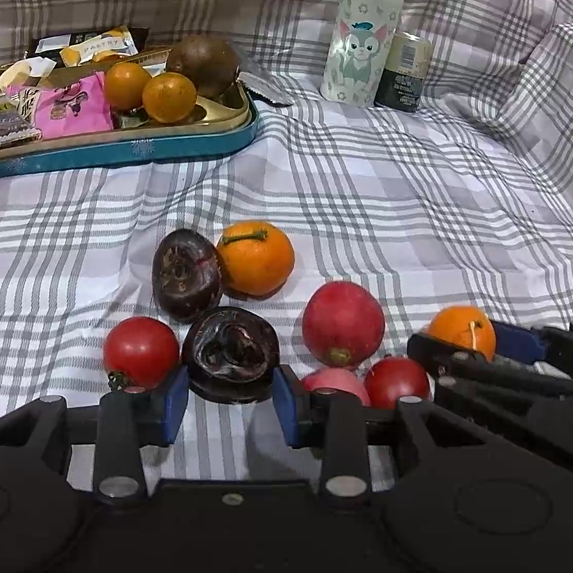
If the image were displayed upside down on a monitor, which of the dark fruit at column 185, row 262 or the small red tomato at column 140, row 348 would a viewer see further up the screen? The small red tomato
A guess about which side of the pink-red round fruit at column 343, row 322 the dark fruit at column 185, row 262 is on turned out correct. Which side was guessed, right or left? Left
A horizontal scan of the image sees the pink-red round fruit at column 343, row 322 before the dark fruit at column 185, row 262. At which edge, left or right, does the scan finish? Left
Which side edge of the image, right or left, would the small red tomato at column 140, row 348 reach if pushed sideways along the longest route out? Right
